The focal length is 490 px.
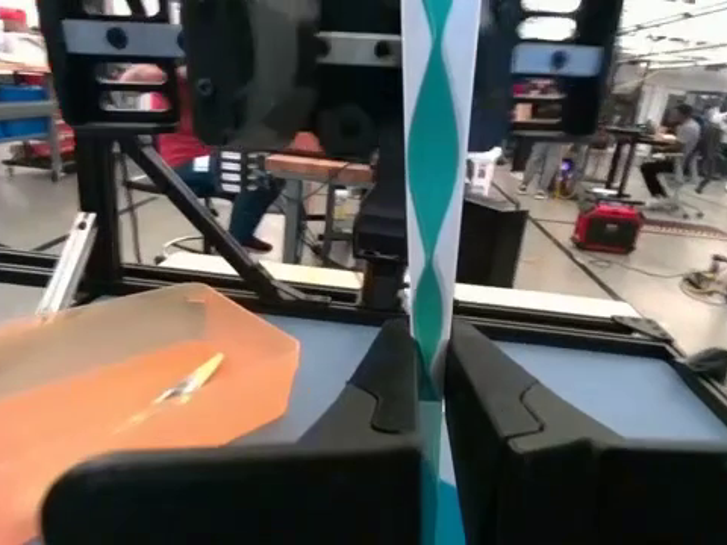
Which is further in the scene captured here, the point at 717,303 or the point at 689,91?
the point at 689,91

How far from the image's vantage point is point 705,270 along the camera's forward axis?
384.9cm

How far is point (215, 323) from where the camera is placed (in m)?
0.521

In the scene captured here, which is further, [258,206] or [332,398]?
[258,206]

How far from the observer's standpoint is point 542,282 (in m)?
3.327

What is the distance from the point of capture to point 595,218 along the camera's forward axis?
4109 mm

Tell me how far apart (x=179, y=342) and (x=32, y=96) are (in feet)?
13.773

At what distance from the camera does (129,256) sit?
0.694m

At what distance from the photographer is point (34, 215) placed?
3407mm

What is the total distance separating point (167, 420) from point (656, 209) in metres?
5.556

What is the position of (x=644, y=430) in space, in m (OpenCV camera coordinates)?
(0.280, 0.158, 0.478)

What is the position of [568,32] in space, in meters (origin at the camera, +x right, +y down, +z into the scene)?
(0.072, -0.084, 0.168)

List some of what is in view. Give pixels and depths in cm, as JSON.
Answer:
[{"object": "orange tray", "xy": [91, 385], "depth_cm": 46.6}]

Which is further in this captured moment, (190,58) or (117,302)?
(117,302)

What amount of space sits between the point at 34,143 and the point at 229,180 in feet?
10.694

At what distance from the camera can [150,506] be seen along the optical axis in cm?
3.6

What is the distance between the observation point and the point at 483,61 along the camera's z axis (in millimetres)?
157

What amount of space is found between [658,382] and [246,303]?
0.519m
